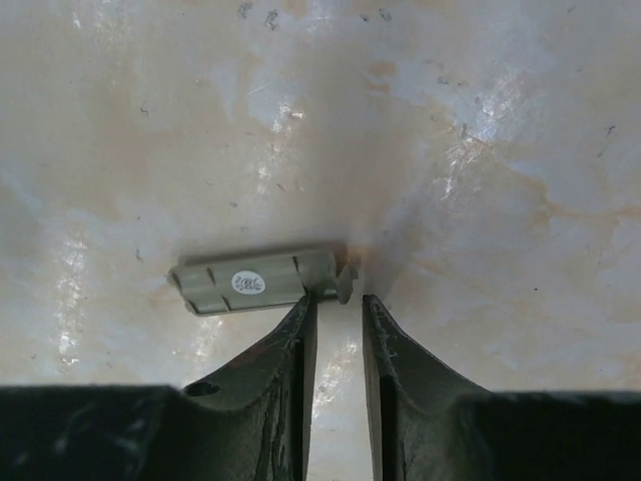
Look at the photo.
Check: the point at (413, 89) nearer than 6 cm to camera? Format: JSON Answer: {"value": false}
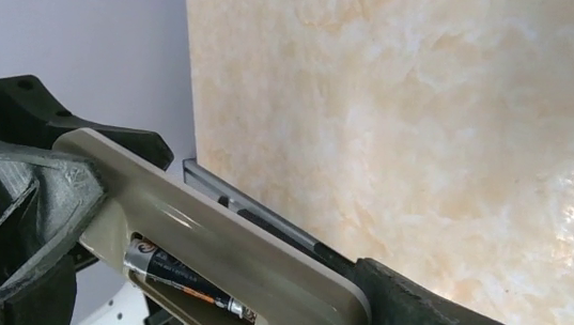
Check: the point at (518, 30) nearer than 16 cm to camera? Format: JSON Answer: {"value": false}
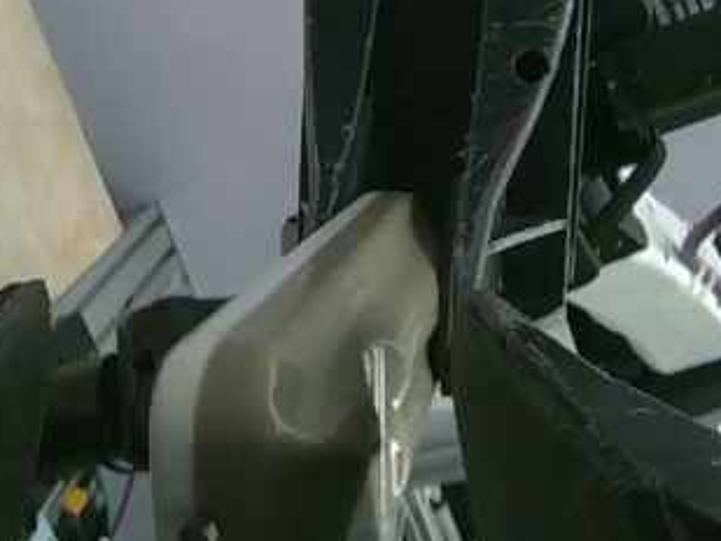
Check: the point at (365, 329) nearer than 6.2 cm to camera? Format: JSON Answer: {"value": false}
